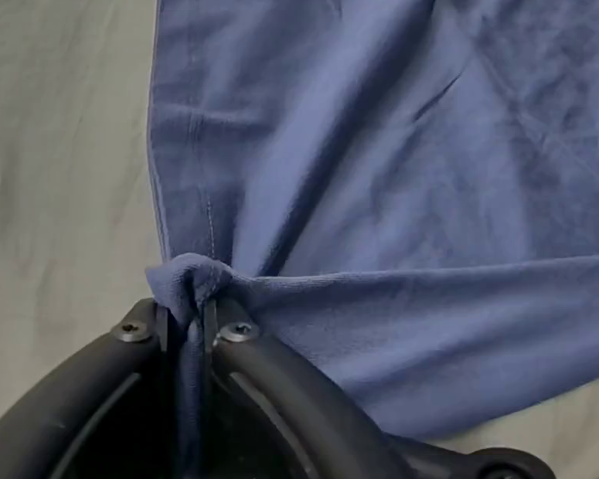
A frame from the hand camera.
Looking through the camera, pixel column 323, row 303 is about 15.2 centimetres away.
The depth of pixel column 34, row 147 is 14.7 centimetres.
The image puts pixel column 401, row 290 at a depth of 16.1 centimetres.
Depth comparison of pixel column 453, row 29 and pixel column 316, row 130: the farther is pixel column 453, row 29.
